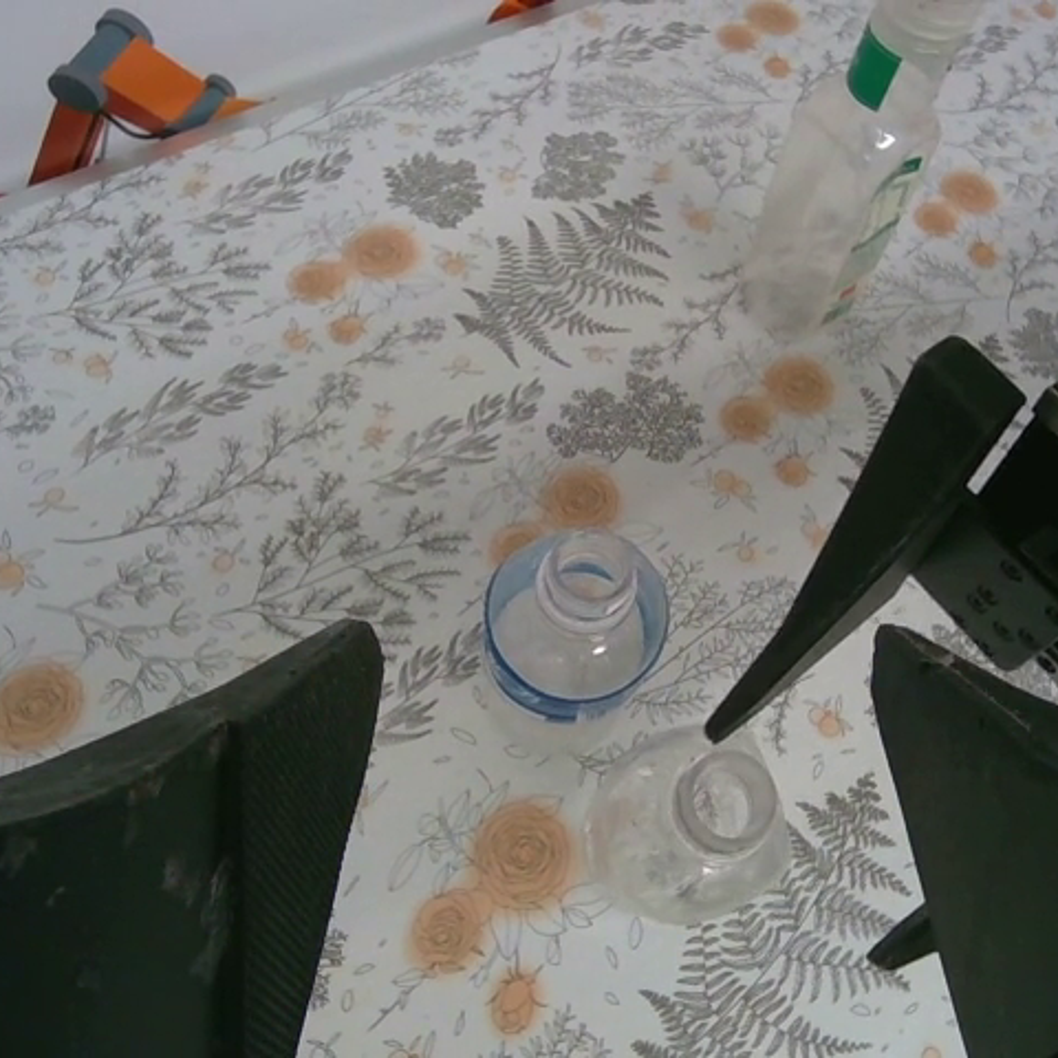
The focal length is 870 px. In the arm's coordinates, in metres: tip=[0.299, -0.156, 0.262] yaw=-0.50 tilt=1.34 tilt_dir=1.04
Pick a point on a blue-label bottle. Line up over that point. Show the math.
Blue-label bottle: pixel (576, 633)
Going straight down, the gripper lands at: (565, 838)
Error right in the image ≈ -0.003 m
Error up in the image ≈ 0.044 m
Image right, in the arm's axes = (cos(yaw), sin(yaw)) = (cos(-0.50), sin(-0.50)) = (0.878, -0.479)
Image up, in the arm's axes = (-sin(yaw), cos(yaw)) = (0.479, 0.878)
Move = error right * image right + error up * image up = -0.003 * (0.878, -0.479) + 0.044 * (0.479, 0.878) = (0.018, 0.040) m
Target = tip + move = (0.299, -0.156) + (0.018, 0.040) = (0.317, -0.116) m
Distance to move = sqrt(0.018^2 + 0.040^2) = 0.044 m
Lined up before moving (within 0.02 m)? 0.044 >= 0.02, so no
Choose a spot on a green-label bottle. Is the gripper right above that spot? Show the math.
Green-label bottle: pixel (834, 199)
Going straight down, the gripper lands at: (565, 838)
Error right in the image ≈ 0.116 m
Error up in the image ≈ 0.279 m
Image right, in the arm's axes = (cos(yaw), sin(yaw)) = (cos(-0.50), sin(-0.50)) = (0.878, -0.479)
Image up, in the arm's axes = (-sin(yaw), cos(yaw)) = (0.479, 0.878)
Move = error right * image right + error up * image up = 0.116 * (0.878, -0.479) + 0.279 * (0.479, 0.878) = (0.235, 0.189) m
Target = tip + move = (0.299, -0.156) + (0.235, 0.189) = (0.534, 0.033) m
Distance to move = sqrt(0.235^2 + 0.189^2) = 0.302 m
Lined up (within 0.02 m)? 0.302 >= 0.02, so no
